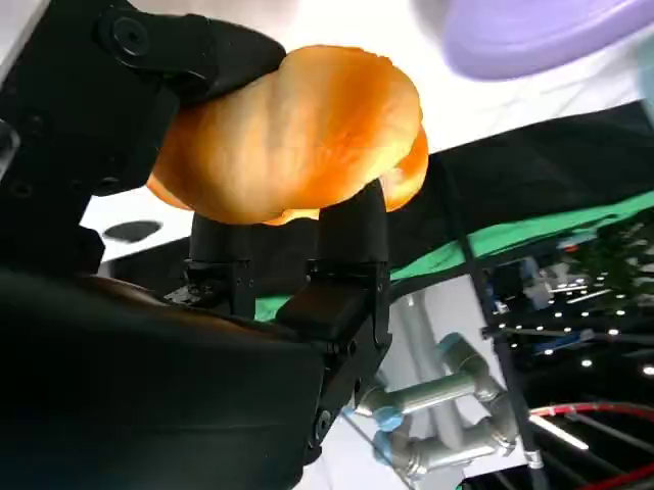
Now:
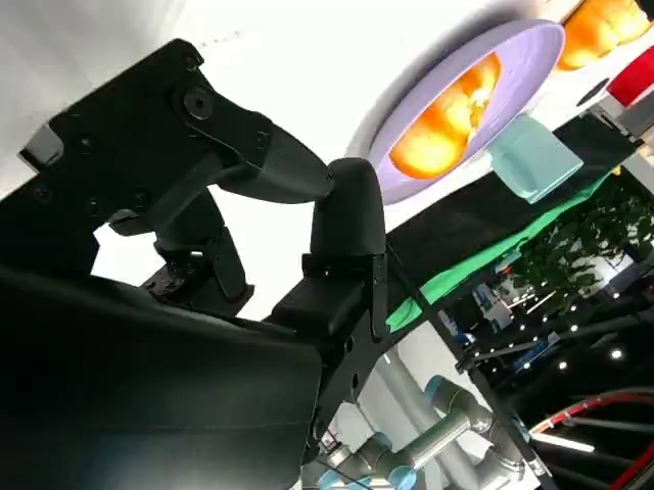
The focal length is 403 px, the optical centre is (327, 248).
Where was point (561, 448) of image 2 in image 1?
[556, 437]
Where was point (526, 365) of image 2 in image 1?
[548, 352]
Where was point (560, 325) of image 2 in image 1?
[599, 324]
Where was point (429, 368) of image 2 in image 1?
[451, 323]
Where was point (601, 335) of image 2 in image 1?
[638, 347]
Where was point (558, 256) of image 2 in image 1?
[628, 255]
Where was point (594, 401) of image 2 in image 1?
[605, 406]
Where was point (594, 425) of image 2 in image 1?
[596, 427]
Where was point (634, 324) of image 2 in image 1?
out of view
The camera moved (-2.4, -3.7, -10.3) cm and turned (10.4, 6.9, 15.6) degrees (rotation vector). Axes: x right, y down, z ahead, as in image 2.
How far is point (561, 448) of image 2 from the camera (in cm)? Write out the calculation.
Same point in image 1: (556, 437)
Lens distortion: small
Without the rotation = (556, 437) rotated by (-10.4, -6.9, -15.6) degrees = (565, 450)
Parallax in x = 565 − 561 = 4 px, too small to triangulate
Depth by eye ≈ 477.1 cm
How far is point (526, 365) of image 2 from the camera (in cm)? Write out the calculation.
Same point in image 1: (548, 352)
Lens distortion: small
Without the rotation = (548, 352) rotated by (-10.4, -6.9, -15.6) degrees = (527, 367)
Parallax in y = 367 − 365 = 2 px, too small to triangulate
Depth by eye ≈ 537.0 cm
